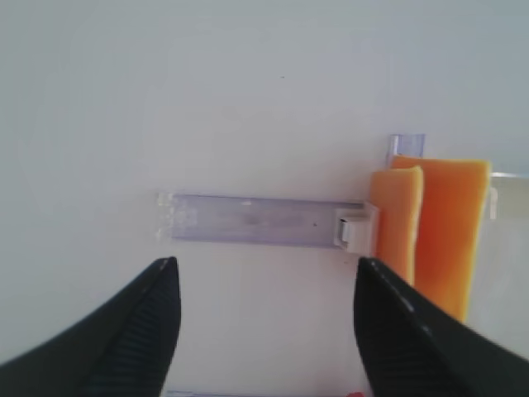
approach-axis distance from the gripper tips to the cheese at <430, 227>:
9.5 cm
required lateral move for the cheese at <430, 227>:
right
